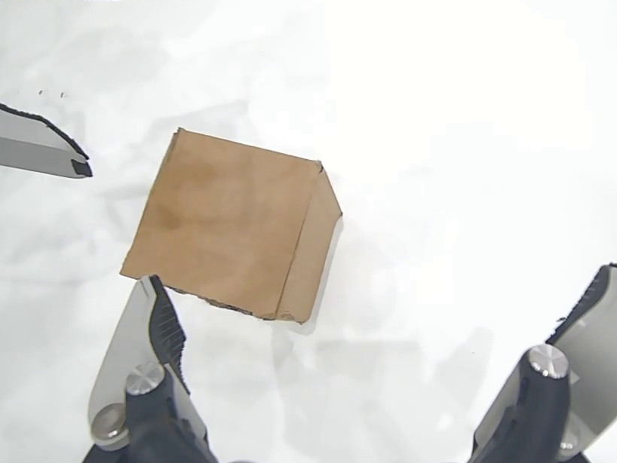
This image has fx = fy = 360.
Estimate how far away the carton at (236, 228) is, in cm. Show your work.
Physical size: about 8.0 cm
Endpoints: (215, 305), (259, 148)
Size in the image = sqrt((259 - 215)^2 + (305 - 148)^2) = 163 px
Depth = focal length * physical size / size in the image = 360 * 8.0 / 163 = 17.7 cm
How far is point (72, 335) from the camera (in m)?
0.26
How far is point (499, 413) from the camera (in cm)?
7.8
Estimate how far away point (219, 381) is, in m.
0.24
